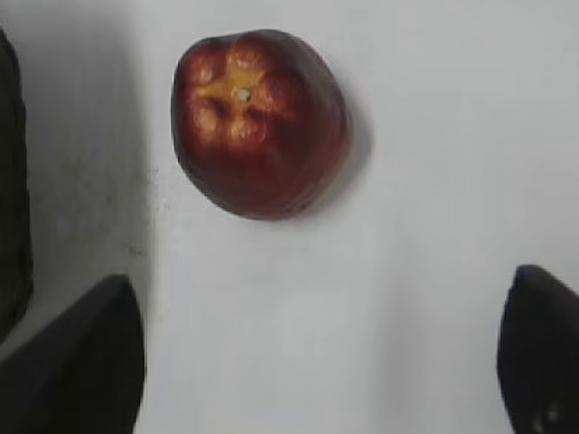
Answer this for the image: the spot at (530,389) closer to the camera than the spot at (467,289)?
=> Yes.
For the spot at (230,123) and the spot at (267,234), which is farther from the camera?
=> spot at (267,234)
Tell which is farther away: the spot at (180,367) or the spot at (7,388).
=> spot at (180,367)
Range to the spot at (70,366) in inches? A rough figure will do. Leave out the unit.
=> 4
Please give distance of the spot at (267,234) from the spot at (7,388). Report lengths in inches. A rough figure will do. Leave out the unit.
=> 8
How far apart are the spot at (230,123) and the spot at (530,389) in real space, point to point in inches? A rough figure will do. Leave out the unit.
=> 5
how far is the spot at (467,289) from the spot at (70,366) in real life
Report lengths in inches. A rough figure will do. Leave out the unit.
=> 9
